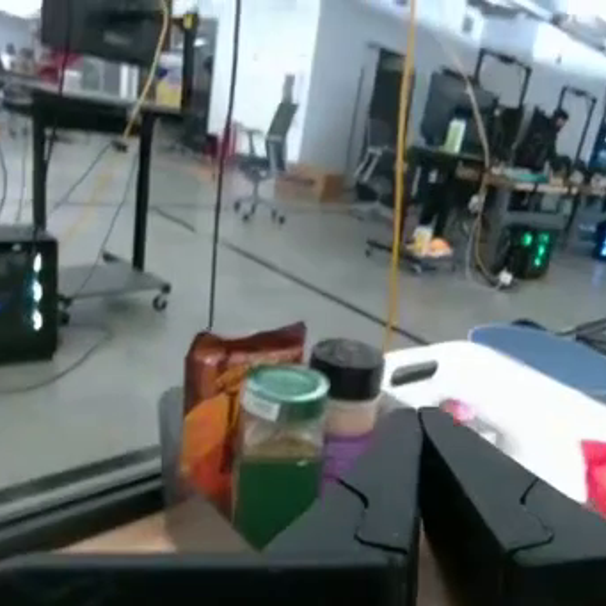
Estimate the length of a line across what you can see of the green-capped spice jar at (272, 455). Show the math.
True size ≈ 4.4 cm
Edges: (237, 452), (322, 461)
Size in the image = √((322 − 237)² + (461 − 452)²) = 85 px
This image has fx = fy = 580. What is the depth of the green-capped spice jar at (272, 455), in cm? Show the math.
Distance = focal length × true size ÷ size in the image = 580 × 4.4 ÷ 85 = 30.0 cm
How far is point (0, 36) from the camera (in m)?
4.45
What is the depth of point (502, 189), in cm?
482.7
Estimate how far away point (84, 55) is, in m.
2.11
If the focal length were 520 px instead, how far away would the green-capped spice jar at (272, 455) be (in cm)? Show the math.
Distance = focal length × true size ÷ size in the image = 520 × 4.4 ÷ 85 = 26.9 cm
